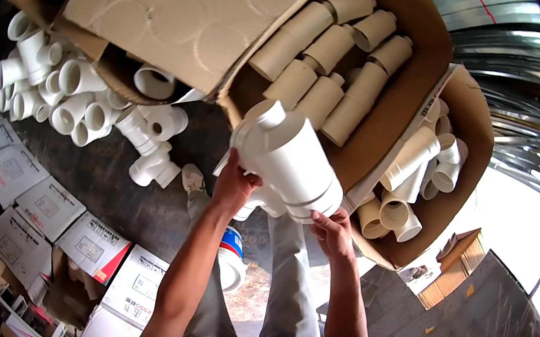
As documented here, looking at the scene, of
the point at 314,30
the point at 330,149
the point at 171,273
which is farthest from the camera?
the point at 330,149

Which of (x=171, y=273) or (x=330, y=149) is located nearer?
(x=171, y=273)

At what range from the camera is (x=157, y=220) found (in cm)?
102.0

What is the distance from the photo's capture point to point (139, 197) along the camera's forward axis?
3.180 feet

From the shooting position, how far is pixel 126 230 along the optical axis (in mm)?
1022

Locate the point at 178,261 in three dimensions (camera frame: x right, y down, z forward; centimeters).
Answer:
(-16.7, 17.5, 36.2)

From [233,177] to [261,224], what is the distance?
2.340 ft

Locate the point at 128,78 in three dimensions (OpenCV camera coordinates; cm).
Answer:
(-38.4, -25.6, 48.6)

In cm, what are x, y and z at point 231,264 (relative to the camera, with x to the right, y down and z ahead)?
(-15.5, 39.9, 84.6)

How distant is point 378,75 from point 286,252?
698mm

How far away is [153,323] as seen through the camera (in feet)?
0.850

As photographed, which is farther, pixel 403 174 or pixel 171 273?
pixel 403 174

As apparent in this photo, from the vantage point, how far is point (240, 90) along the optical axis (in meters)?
0.808

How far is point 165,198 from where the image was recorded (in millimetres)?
983

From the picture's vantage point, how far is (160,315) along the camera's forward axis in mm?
276

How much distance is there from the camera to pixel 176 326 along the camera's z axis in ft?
0.902

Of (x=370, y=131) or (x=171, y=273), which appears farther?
(x=370, y=131)

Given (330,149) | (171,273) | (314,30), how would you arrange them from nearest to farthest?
(171,273) < (314,30) < (330,149)

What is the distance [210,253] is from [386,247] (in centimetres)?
79.1

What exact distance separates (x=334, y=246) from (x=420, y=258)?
0.654m

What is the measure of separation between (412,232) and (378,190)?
0.868ft

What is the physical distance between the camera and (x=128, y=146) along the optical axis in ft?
2.827

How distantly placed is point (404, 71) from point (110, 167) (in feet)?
4.571
